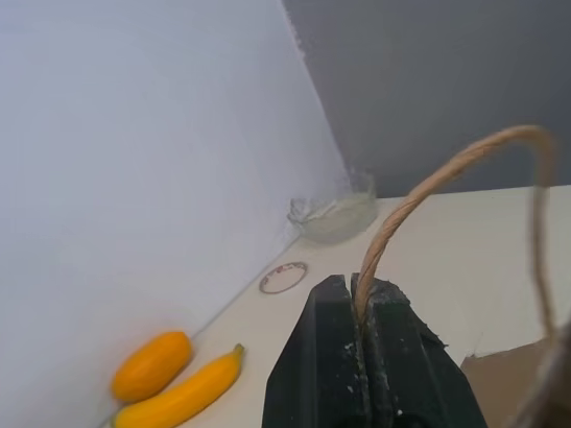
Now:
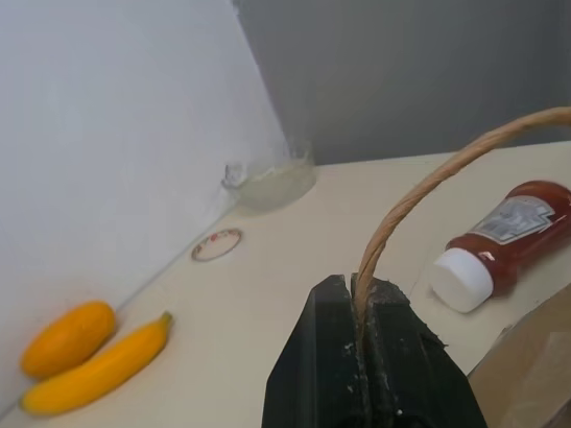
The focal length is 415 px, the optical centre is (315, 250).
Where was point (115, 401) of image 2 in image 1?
out of view
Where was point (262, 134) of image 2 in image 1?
[325, 168]
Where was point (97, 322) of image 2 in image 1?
[176, 351]
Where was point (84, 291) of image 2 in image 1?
[164, 321]
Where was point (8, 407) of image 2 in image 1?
[99, 426]
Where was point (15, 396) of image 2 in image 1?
[104, 416]
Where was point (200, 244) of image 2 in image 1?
[267, 276]
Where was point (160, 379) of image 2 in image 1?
[234, 410]
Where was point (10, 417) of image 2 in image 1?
out of view
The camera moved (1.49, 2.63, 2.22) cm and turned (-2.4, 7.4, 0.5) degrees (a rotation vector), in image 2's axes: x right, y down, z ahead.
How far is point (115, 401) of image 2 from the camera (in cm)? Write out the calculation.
Match in image 1: out of view, so can't triangulate
Depth by eye ≈ 43.6 cm
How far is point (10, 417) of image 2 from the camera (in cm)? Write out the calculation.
Match in image 1: out of view, so can't triangulate
Depth by eye ≈ 48.2 cm
